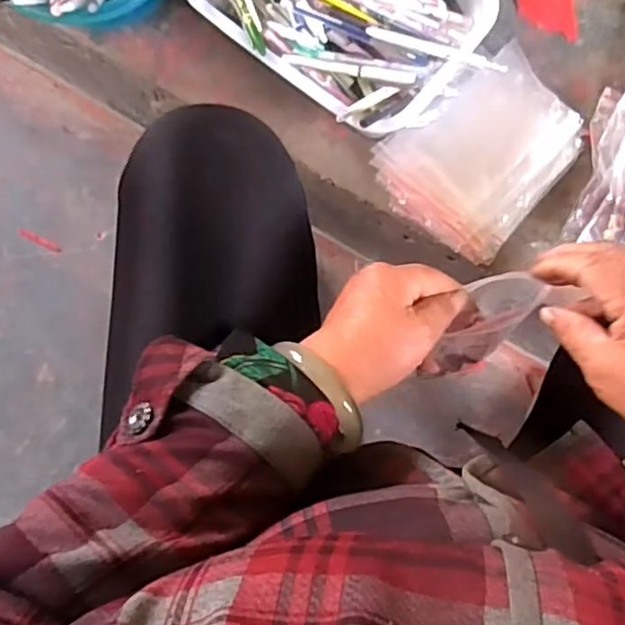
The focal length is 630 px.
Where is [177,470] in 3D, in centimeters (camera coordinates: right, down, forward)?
(-6.7, 8.0, 31.4)

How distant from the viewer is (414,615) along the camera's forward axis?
7.93 inches

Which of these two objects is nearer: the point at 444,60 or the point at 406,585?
the point at 406,585

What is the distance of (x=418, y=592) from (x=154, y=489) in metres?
0.149

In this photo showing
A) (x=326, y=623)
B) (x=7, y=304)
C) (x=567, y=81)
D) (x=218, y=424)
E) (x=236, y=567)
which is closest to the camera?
(x=326, y=623)

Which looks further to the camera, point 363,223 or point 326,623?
point 363,223

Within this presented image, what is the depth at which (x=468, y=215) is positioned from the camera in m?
0.655

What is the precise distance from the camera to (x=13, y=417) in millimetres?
809

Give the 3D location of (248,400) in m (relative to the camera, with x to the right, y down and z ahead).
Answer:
(-0.032, 0.046, 0.325)

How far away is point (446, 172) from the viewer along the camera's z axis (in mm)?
653

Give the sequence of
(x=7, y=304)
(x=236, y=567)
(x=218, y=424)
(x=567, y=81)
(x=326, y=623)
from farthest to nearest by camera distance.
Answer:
1. (x=7, y=304)
2. (x=567, y=81)
3. (x=218, y=424)
4. (x=236, y=567)
5. (x=326, y=623)

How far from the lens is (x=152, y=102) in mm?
791

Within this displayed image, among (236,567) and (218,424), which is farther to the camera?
(218,424)

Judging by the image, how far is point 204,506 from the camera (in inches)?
11.97

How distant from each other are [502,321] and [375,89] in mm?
328

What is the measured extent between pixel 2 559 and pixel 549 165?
60.4cm

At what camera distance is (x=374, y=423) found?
82.2cm

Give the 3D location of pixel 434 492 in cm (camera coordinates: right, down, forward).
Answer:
(6.2, 9.1, 30.8)

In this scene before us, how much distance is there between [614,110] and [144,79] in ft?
1.674

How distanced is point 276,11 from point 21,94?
18.12 inches

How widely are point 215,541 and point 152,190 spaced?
21.9cm

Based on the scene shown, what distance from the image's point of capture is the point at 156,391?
1.084ft

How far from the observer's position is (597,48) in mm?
708
